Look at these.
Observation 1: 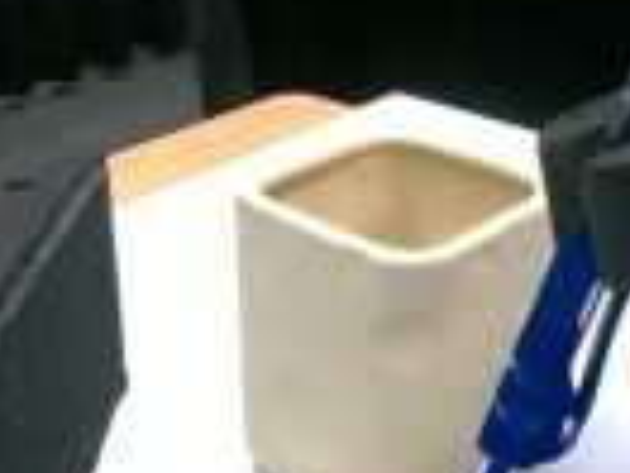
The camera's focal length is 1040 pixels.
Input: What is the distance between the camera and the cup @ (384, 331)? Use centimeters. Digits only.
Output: 28.7
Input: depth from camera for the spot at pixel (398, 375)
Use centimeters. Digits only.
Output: 29.2
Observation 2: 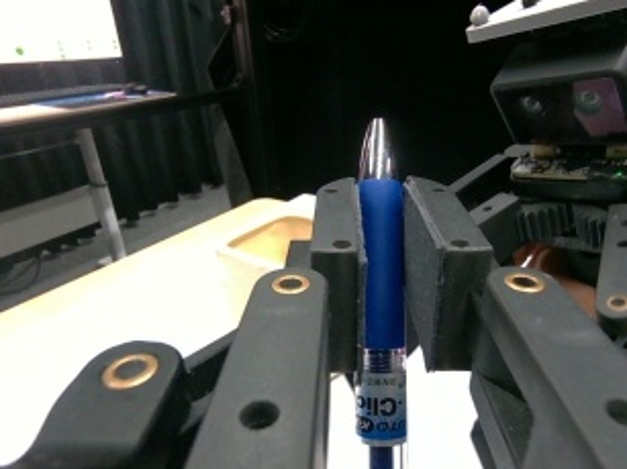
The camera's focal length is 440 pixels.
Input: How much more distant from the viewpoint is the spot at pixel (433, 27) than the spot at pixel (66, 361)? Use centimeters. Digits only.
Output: 64.0
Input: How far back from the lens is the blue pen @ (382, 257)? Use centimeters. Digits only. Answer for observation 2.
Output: 10.1
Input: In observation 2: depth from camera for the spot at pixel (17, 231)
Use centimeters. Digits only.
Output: 162.6
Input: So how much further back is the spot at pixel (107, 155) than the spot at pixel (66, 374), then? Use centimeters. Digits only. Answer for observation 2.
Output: 182.5
